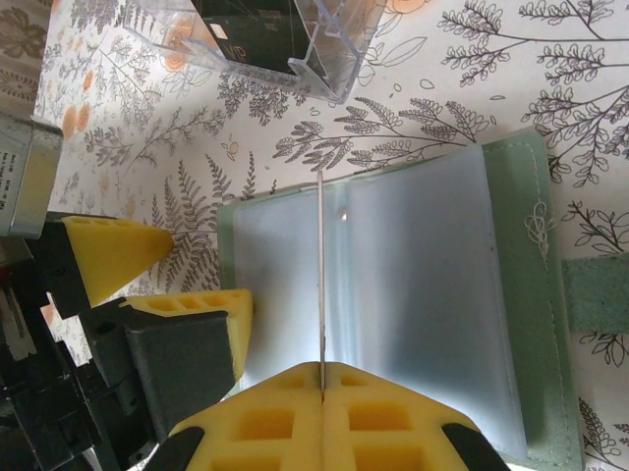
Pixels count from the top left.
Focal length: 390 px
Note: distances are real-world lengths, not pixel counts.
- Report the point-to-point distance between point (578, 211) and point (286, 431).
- 10.7 cm
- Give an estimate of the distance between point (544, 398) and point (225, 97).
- 22.3 cm
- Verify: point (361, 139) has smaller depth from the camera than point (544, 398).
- nope
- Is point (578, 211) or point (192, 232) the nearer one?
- point (578, 211)
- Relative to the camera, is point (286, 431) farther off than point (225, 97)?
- nope
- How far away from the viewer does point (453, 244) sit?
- 13.8 cm
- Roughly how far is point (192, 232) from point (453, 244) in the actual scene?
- 16.8 cm
